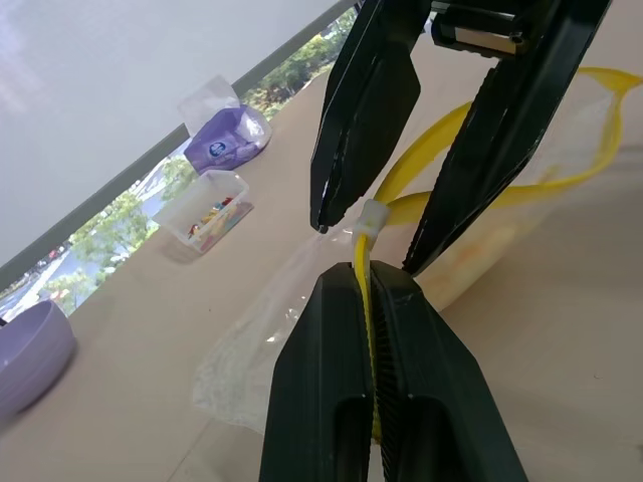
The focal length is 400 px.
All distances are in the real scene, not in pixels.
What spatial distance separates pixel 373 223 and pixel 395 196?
0.082ft

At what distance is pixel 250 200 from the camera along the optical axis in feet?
1.41

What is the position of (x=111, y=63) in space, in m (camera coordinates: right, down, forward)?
(-0.393, -0.337, 0.733)

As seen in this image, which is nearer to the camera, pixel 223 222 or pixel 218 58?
pixel 223 222

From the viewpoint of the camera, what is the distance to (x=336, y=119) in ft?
0.35

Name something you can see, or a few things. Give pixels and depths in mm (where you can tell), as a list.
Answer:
- clear plastic bag [251, 341]
- white zip slider [373, 216]: 98 mm

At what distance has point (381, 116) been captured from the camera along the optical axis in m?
0.11

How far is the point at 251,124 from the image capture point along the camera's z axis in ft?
1.74

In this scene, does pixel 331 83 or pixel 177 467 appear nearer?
pixel 331 83

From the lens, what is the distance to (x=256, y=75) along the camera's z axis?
92.4cm

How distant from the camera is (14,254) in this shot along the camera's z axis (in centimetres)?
69.3

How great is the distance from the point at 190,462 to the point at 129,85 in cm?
75.6

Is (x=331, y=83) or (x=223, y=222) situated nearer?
(x=331, y=83)

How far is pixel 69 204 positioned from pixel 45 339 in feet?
1.48

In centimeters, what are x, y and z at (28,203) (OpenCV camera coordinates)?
(-50.8, -7.0, 68.1)

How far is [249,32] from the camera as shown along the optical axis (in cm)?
89.6

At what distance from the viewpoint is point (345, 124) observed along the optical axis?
107 millimetres
